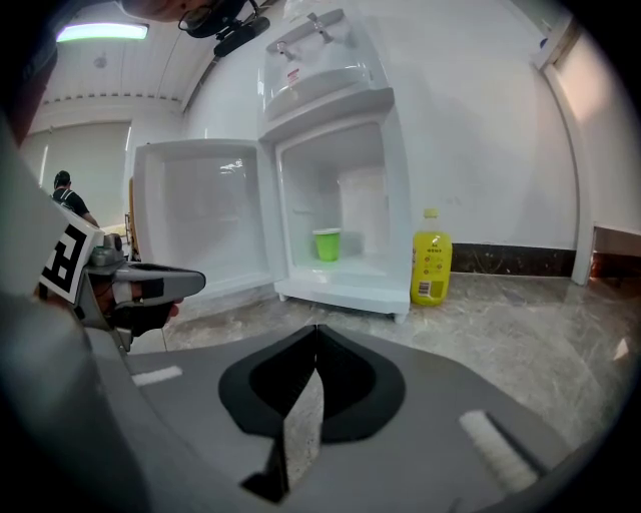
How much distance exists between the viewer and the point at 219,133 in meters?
0.251

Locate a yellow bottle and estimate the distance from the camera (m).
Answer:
(430, 266), 0.258 m

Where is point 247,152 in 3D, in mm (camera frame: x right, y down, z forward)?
(-159, -232, 300)

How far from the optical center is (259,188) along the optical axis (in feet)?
1.036

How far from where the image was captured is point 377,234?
1.335 feet

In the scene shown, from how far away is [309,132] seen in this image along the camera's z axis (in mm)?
277

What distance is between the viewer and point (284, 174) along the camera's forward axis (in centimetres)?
33.4

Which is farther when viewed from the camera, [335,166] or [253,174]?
[335,166]

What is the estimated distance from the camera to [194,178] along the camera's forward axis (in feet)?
0.848

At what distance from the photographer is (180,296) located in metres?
0.135

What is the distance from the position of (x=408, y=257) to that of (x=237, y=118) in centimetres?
46.9

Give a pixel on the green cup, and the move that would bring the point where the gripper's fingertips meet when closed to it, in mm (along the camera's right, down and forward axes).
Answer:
[328, 244], offset (37, -71, 274)

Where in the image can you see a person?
[67, 193]

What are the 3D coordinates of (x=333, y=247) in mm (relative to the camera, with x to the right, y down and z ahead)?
(43, -10, 384)

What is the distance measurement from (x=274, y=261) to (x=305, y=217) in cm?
14.3

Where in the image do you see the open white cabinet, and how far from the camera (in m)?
(396, 199), 0.232 m

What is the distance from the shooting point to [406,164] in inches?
8.31

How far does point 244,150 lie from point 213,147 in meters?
0.071

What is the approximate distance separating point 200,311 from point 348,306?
1.168 feet

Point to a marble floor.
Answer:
[520,322]

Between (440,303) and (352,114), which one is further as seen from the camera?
(440,303)
